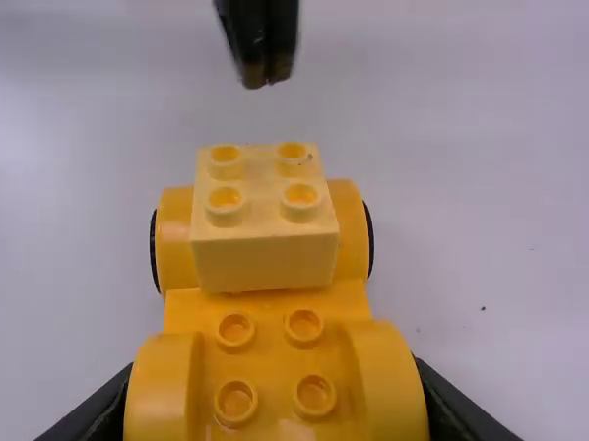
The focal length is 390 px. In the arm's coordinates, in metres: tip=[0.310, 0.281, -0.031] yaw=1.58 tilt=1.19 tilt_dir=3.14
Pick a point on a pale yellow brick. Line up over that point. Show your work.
Pale yellow brick: pixel (265, 237)
Where the gripper would land: (277, 382)
Offset right in the picture ≈ -0.004 m
Offset up in the picture ≈ 0.019 m
Picture right, in the arm's axes = (cos(yaw), sin(yaw)) = (cos(1.58), sin(1.58)) = (-0.009, 1.000)
Picture up, in the arm's axes = (-sin(yaw), cos(yaw)) = (-1.000, -0.009)
Move = offset right × picture right + offset up × picture up = -0.004 × (-0.009, 1.000) + 0.019 × (-1.000, -0.009) = (-0.019, -0.004) m
Target = tip + move = (0.310, 0.281) + (-0.019, -0.004) = (0.291, 0.277) m
Distance to move = √((-0.019)² + (-0.004)²) = 0.019 m
Lined up before the move (within 0.02 m)? 0.019 < 0.02, so yes
